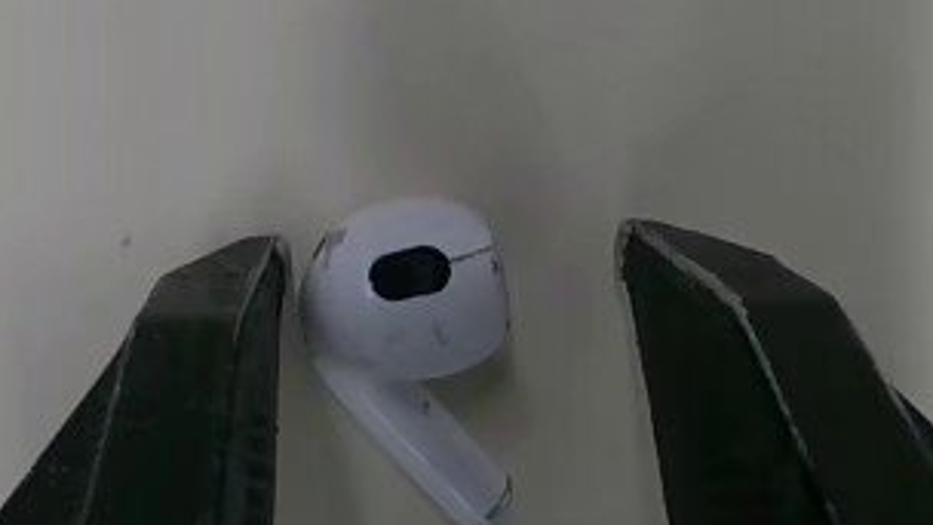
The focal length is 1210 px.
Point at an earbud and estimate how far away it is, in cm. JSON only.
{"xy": [406, 280], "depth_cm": 9.7}
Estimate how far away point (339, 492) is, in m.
0.103
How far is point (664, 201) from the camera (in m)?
0.104
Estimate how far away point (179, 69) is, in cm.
9.9
